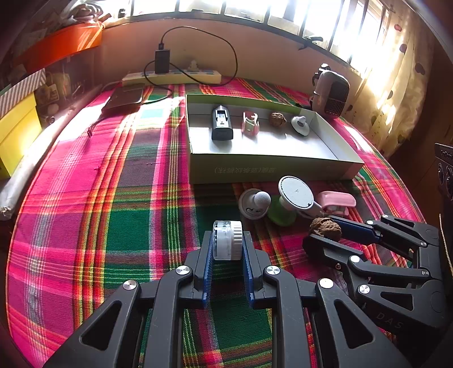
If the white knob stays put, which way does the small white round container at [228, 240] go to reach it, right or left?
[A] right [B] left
[A]
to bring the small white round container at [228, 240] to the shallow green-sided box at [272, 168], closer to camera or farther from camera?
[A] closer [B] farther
[B]
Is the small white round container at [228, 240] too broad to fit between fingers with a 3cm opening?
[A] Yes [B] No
[B]
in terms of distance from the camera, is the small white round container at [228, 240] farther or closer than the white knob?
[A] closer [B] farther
[A]
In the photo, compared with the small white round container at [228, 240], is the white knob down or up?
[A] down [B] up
[B]
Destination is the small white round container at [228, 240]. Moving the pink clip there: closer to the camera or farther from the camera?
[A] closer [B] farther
[A]
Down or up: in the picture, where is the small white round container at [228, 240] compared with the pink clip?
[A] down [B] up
[A]
